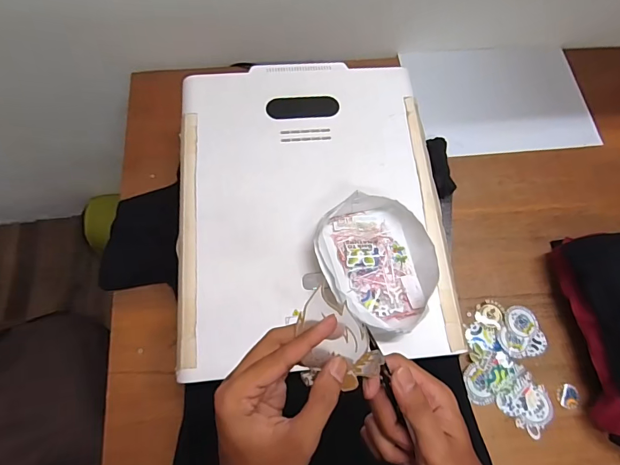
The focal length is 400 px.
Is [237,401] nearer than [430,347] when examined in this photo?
Yes

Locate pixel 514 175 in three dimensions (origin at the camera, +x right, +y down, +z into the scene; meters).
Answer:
(0.440, -0.123, 0.843)

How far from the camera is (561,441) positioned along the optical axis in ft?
2.162

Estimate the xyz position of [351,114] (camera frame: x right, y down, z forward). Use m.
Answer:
(0.072, -0.199, 0.682)

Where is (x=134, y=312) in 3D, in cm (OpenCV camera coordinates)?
(-29.9, 13.8, 70.6)

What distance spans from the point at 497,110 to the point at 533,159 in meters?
0.202

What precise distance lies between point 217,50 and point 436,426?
2.201 metres

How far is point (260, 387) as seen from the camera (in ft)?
0.933

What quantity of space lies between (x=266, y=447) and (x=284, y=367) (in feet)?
0.173

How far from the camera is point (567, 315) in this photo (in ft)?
2.398

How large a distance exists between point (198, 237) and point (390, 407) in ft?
1.277

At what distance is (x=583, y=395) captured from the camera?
0.680m

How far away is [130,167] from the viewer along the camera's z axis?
83.5cm

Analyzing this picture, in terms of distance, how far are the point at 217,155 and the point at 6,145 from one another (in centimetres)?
143.3

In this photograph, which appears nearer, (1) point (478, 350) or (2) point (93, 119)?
(1) point (478, 350)

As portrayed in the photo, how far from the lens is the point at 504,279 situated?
2.500ft

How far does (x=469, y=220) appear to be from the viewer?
0.801m

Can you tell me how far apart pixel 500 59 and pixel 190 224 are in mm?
824

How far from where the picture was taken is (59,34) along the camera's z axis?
5.439 feet

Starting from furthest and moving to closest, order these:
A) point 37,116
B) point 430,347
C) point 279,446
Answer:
point 37,116 > point 430,347 > point 279,446

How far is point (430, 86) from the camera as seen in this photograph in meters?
1.051

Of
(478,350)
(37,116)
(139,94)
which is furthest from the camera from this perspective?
(37,116)
